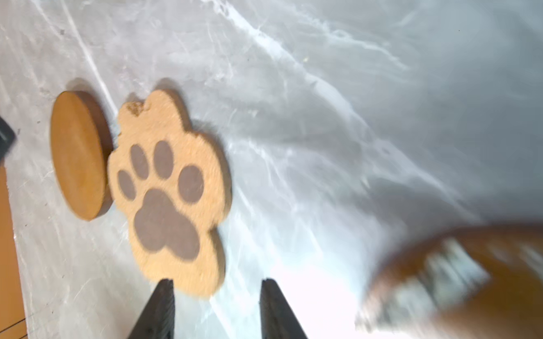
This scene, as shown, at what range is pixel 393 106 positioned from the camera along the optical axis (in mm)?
101

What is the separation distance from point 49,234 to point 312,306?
35.5 centimetres

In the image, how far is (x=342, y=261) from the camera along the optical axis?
122 mm

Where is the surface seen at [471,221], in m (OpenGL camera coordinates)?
(0.059, -0.014, -0.099)

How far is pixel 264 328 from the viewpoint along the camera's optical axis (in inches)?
3.72

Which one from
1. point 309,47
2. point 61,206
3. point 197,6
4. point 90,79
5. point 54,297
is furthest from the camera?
point 54,297

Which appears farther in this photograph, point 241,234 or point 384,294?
point 241,234

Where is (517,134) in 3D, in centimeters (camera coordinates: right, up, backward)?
(6.7, 1.0, -9.0)

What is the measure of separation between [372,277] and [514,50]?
0.08 meters

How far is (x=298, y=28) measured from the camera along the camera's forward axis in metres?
0.11

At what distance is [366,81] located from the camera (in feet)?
0.34

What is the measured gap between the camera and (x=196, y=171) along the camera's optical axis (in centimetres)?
14.8

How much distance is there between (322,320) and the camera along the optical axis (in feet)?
0.44

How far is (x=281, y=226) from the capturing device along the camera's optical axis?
0.13 metres

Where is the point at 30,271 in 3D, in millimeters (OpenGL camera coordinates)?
(-381, -153, -396)

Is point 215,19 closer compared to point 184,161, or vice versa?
point 215,19

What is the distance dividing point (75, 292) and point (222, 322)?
240mm

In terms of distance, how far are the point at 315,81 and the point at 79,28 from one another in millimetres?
212

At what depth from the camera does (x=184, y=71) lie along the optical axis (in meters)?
0.15

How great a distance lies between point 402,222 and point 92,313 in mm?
321

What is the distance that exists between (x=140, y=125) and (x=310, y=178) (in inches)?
4.50

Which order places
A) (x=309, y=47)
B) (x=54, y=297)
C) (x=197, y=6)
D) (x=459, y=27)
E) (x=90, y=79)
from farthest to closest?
1. (x=54, y=297)
2. (x=90, y=79)
3. (x=197, y=6)
4. (x=309, y=47)
5. (x=459, y=27)

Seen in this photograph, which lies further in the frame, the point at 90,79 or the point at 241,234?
the point at 90,79
